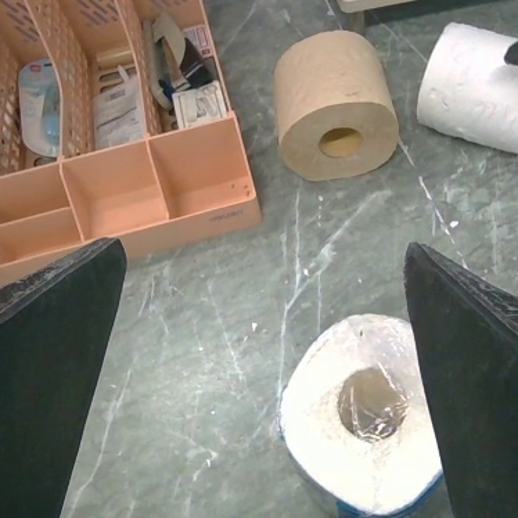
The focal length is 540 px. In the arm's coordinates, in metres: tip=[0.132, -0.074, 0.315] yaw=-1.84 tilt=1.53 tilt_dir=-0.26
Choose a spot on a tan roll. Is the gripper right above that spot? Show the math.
Tan roll: pixel (335, 117)
Spot straight below the gripper: (327, 437)
Gap right in the picture ≈ 0.016 m
Gap up in the picture ≈ 0.271 m
Picture right, in the arm's axes = (cos(yaw), sin(yaw)) = (cos(-1.84), sin(-1.84)) = (-0.266, -0.964)
Picture up, in the arm's axes = (-sin(yaw), cos(yaw)) = (0.964, -0.266)
Move = gap right × picture right + gap up × picture up = 0.016 × (-0.266, -0.964) + 0.271 × (0.964, -0.266) = (0.257, -0.088) m
Target = tip + move = (0.132, -0.074) + (0.257, -0.088) = (0.389, -0.162) m
Length of the move = √(0.257² + (-0.088)²) = 0.272 m
Lined up (within 0.02 m)? 0.272 ≥ 0.02, so no
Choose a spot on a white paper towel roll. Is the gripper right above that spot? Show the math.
White paper towel roll: pixel (477, 99)
Spot straight below the gripper: (327, 437)
Gap right in the picture ≈ 0.145 m
Gap up in the picture ≈ 0.293 m
Picture right, in the arm's axes = (cos(yaw), sin(yaw)) = (cos(-1.84), sin(-1.84)) = (-0.266, -0.964)
Picture up, in the arm's axes = (-sin(yaw), cos(yaw)) = (0.964, -0.266)
Move = gap right × picture right + gap up × picture up = 0.145 × (-0.266, -0.964) + 0.293 × (0.964, -0.266) = (0.244, -0.218) m
Target = tip + move = (0.132, -0.074) + (0.244, -0.218) = (0.376, -0.292) m
Length of the move = √(0.244² + (-0.218)²) = 0.327 m
Lined up (within 0.02 m)? 0.327 ≥ 0.02, so no
